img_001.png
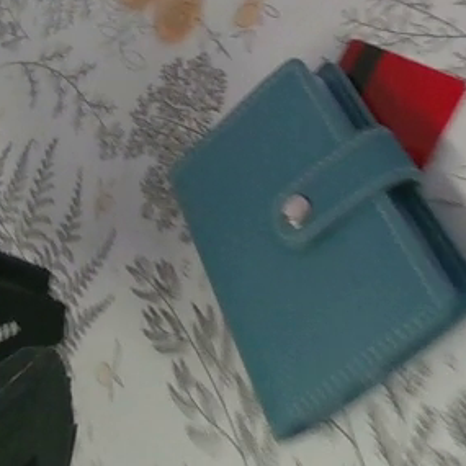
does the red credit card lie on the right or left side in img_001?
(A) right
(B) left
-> A
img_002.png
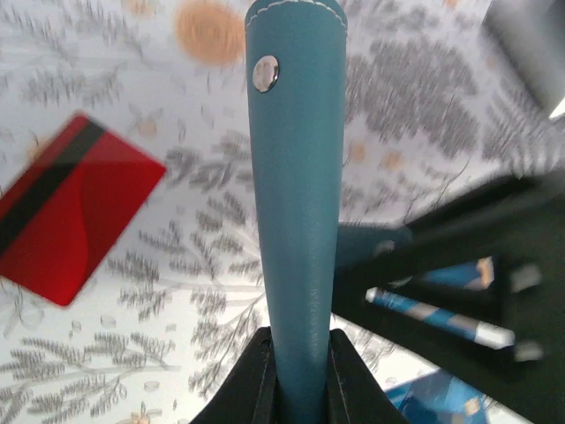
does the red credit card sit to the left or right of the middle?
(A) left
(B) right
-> A
